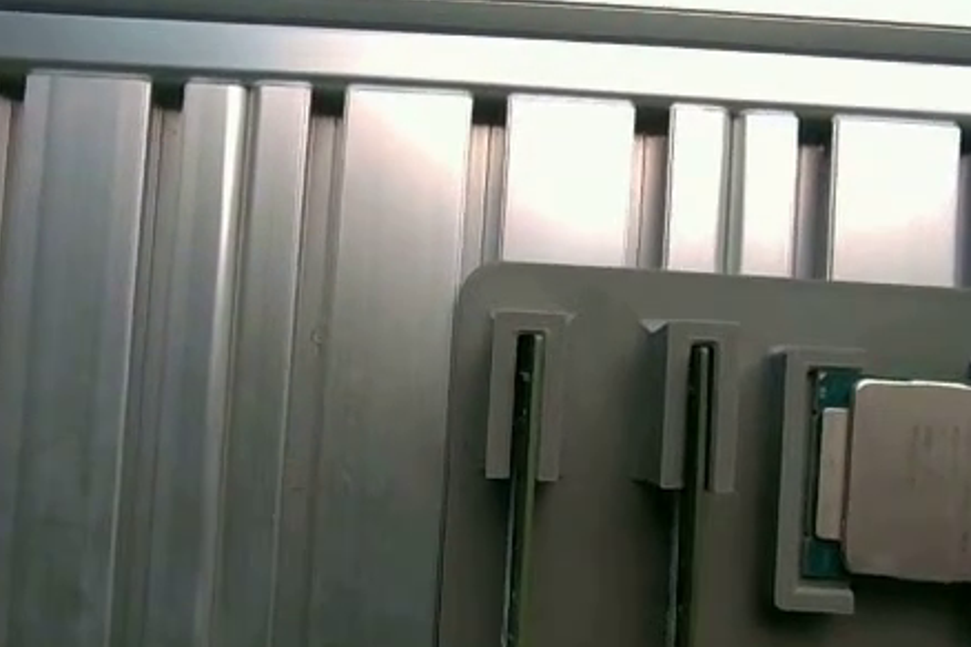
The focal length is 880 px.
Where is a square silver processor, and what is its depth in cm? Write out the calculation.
Location: (936, 446)
Edges: (928, 578), (940, 384)
Apparent size = √((940 − 928)² + (578 − 384)²) = 194 px
Physical size ≈ 4.2 cm
Distance from the camera = focal length × physical size ÷ apparent size = 880 × 4.2 ÷ 194 = 19.1 cm
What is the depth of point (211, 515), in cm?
21.3
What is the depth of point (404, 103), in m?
0.215
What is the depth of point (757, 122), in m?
0.214
